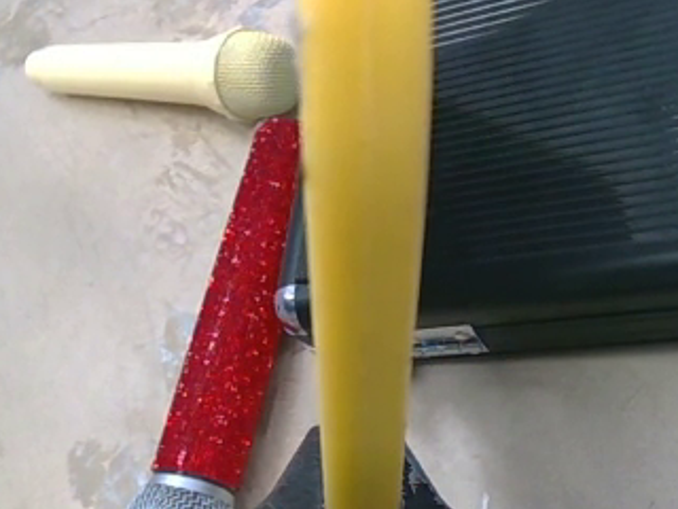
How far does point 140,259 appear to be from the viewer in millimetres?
475

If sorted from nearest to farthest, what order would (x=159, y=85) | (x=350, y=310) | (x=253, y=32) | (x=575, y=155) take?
1. (x=350, y=310)
2. (x=575, y=155)
3. (x=253, y=32)
4. (x=159, y=85)

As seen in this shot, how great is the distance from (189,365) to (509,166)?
16.4cm

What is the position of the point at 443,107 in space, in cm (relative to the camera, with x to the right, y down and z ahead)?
(4.2, -5.8, 34.0)

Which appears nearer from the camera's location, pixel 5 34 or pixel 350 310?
pixel 350 310

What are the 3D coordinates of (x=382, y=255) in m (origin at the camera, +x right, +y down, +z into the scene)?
(0.003, 0.000, 0.064)

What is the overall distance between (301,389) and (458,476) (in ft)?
0.290

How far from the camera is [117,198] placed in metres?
0.512

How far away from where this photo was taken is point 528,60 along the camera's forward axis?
1.086 feet

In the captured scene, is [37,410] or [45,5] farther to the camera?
[45,5]

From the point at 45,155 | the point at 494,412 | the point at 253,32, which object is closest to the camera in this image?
the point at 494,412

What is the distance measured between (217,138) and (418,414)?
0.226 meters

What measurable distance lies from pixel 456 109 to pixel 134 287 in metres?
0.220

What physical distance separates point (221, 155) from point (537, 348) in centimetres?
23.9

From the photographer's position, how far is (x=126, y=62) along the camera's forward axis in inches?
20.22

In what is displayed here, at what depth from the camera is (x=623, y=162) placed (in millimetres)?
288

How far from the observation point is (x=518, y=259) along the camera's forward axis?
288 millimetres

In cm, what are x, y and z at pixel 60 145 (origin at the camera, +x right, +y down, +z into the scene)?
(-18.4, -7.1, 56.9)

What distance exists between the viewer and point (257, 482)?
364 millimetres

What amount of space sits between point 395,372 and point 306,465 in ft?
0.181

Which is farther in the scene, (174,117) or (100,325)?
(174,117)

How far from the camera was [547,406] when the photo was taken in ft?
1.044

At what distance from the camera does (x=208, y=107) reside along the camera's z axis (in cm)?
47.4
